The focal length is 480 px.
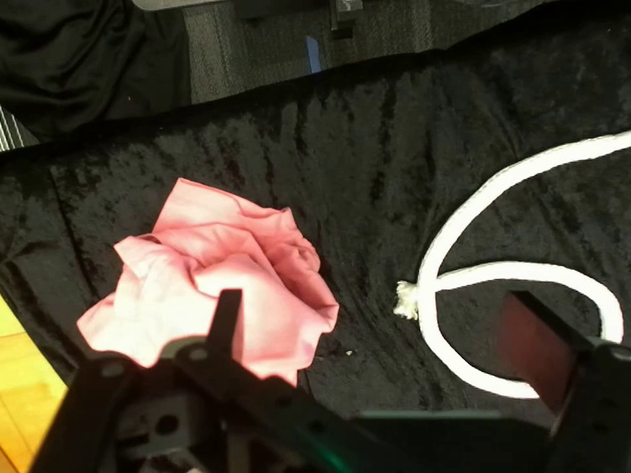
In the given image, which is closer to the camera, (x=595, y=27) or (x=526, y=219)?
(x=595, y=27)

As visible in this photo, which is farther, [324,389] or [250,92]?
[324,389]

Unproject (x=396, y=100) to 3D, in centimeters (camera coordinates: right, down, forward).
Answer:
(5.8, -9.9, 35.6)

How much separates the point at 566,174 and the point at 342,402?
0.27 meters

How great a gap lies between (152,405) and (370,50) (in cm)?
112.0

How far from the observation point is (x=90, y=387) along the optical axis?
0.319 ft

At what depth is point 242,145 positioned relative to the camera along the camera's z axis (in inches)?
14.43

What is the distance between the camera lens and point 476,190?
14.76 inches

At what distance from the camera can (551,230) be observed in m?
0.39

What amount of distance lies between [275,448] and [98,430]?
0.03 meters

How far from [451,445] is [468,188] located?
30.9 centimetres

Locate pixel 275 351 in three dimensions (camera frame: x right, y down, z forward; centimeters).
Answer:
(-2.8, 7.7, 32.4)

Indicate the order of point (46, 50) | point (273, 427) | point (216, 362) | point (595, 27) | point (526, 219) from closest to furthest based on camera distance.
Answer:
point (273, 427)
point (216, 362)
point (595, 27)
point (526, 219)
point (46, 50)

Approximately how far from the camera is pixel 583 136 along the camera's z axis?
0.36 meters

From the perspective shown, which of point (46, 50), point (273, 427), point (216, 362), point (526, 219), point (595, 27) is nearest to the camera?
point (273, 427)

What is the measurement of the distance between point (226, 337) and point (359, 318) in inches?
11.88

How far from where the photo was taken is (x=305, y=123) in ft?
1.19

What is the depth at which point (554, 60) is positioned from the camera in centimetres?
34.8

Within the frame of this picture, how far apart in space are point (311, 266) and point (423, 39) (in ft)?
2.92

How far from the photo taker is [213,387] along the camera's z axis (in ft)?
0.33

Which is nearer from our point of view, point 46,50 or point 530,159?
point 530,159

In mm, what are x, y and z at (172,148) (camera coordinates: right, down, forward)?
(-111, -68, 367)

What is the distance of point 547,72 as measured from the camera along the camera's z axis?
35.0cm
